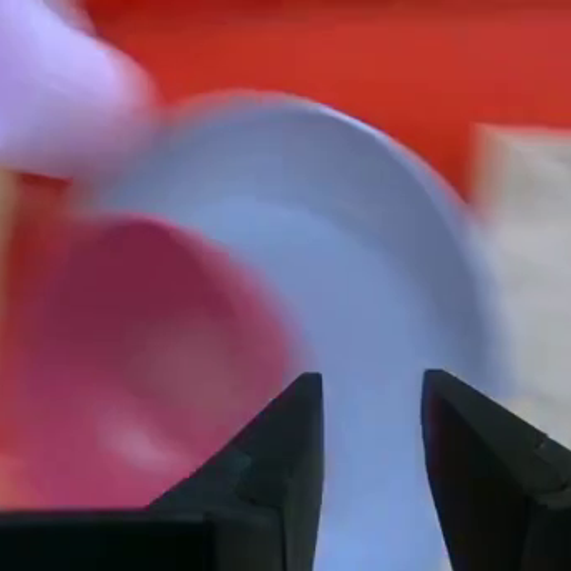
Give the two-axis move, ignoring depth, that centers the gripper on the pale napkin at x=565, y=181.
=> right by 9.3cm, up by 2.4cm
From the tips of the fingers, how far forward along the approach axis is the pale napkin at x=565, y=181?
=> approx. 13.4cm
